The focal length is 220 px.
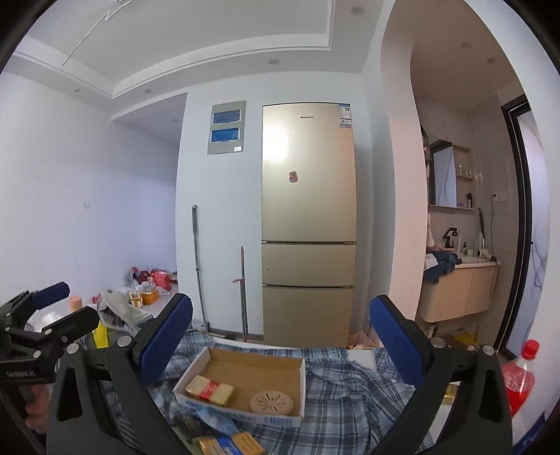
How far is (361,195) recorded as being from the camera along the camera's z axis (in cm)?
161.4

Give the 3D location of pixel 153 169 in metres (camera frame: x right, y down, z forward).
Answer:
(-2.055, -1.055, 2.968)

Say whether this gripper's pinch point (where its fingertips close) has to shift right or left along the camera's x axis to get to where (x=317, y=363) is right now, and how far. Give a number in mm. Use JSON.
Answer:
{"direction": "right", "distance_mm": 97}

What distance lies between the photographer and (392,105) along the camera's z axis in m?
1.093

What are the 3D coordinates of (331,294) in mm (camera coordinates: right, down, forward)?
(295, 341, 1159)

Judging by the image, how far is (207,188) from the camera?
1773 mm

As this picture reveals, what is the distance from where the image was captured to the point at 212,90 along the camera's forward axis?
1.709 meters

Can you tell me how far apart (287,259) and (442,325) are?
5.690ft

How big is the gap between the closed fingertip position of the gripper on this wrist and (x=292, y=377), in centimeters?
41.4

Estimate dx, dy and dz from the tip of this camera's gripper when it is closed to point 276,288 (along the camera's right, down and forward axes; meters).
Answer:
(-0.015, 0.276, 1.075)

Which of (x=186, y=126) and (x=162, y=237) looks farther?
(x=162, y=237)

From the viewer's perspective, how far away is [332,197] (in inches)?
44.48

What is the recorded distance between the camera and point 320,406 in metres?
0.321

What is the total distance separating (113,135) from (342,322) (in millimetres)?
3329

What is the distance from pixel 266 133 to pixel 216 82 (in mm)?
1218

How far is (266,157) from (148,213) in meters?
2.696

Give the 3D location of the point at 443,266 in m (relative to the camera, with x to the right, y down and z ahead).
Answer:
(1.053, 0.211, 1.066)

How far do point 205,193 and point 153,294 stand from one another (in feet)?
5.431

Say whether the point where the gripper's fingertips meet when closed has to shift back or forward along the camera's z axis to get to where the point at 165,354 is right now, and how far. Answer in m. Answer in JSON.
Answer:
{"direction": "back", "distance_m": 0.055}

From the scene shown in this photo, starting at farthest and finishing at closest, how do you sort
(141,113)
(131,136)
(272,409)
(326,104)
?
(131,136), (141,113), (326,104), (272,409)

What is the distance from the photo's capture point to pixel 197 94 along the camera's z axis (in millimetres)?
1731

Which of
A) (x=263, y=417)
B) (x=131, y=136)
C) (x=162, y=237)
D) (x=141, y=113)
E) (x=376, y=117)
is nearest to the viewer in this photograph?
(x=263, y=417)

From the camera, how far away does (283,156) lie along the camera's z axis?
3.778ft

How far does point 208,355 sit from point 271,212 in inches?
33.51

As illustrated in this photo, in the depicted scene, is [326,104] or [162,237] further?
[162,237]

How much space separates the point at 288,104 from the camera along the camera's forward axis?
112.1cm
